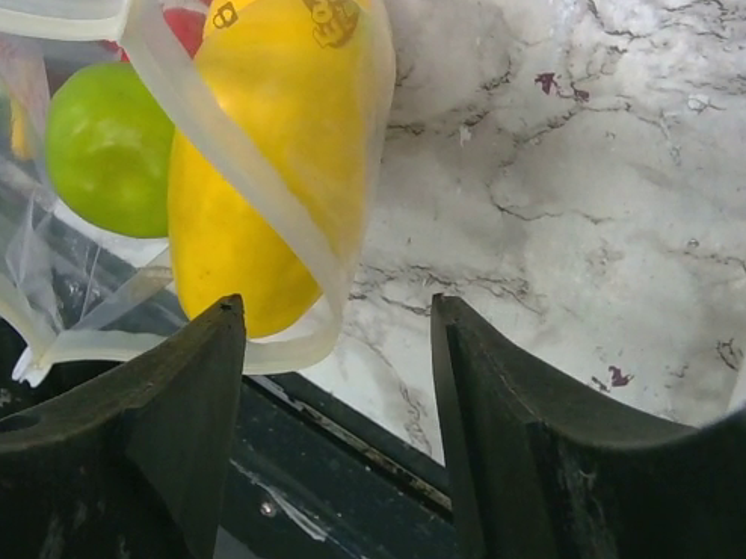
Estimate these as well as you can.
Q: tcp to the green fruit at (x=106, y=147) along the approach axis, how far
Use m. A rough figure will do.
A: 0.08 metres
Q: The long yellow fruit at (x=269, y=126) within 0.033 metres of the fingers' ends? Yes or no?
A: No
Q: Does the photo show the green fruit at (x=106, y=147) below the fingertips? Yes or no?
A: No
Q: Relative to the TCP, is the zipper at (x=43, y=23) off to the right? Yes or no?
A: No
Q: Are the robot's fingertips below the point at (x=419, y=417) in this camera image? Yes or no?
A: No
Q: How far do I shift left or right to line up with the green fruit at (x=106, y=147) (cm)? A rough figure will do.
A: Left: 8 centimetres
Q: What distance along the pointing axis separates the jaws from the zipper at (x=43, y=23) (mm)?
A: 28 millimetres
